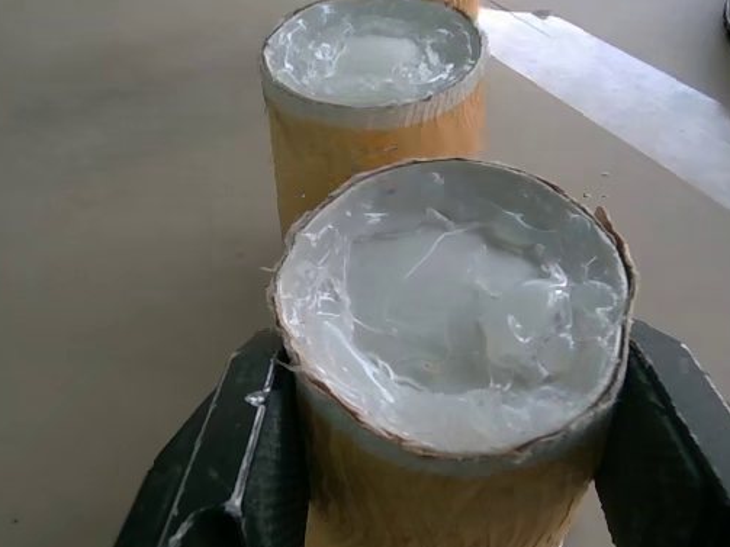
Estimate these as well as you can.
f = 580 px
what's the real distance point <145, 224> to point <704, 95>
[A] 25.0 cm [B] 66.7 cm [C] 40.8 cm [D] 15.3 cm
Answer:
A
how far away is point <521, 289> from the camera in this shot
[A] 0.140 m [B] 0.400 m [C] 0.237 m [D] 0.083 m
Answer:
D
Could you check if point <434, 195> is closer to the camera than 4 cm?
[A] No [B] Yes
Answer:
A
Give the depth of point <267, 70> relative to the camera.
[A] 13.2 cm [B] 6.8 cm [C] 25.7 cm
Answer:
A
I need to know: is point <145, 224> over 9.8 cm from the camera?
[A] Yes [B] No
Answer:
A
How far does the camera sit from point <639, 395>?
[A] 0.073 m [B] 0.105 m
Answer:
A
